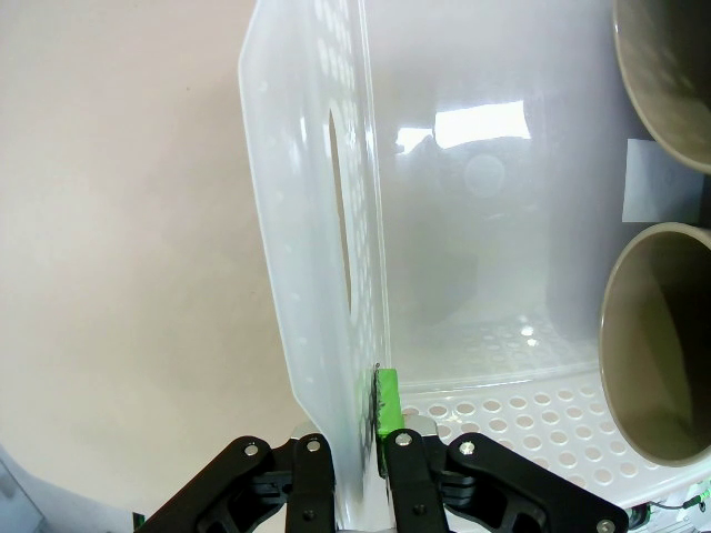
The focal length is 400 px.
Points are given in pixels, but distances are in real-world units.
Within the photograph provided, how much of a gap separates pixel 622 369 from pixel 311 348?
0.539 feet

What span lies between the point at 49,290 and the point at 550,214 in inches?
11.59

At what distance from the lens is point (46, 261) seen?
192mm

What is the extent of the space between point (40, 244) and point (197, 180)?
0.404ft

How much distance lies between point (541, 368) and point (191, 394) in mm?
202

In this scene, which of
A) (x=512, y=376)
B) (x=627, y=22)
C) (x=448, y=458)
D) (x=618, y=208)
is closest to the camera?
(x=448, y=458)

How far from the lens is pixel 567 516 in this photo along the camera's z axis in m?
0.068

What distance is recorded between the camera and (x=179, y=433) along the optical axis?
0.230m

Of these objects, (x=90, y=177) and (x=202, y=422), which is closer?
(x=90, y=177)

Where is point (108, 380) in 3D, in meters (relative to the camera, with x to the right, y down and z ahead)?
(-0.160, 0.070, 0.221)

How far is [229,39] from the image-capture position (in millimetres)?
139

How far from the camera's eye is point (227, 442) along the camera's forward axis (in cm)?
22.6

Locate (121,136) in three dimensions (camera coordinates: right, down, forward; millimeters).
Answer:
(-109, -63, 159)

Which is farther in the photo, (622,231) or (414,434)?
(622,231)

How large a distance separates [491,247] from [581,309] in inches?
2.51

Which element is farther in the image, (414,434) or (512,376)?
(512,376)

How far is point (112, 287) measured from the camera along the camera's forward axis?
192mm

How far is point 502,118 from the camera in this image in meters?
0.177

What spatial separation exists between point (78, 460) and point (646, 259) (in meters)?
0.439

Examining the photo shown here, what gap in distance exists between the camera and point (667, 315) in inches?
6.47

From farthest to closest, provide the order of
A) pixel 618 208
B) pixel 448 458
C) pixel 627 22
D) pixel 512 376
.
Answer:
1. pixel 512 376
2. pixel 618 208
3. pixel 627 22
4. pixel 448 458

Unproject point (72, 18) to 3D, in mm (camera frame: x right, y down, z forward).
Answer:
(-142, -127, 135)

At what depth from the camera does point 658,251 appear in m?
0.150
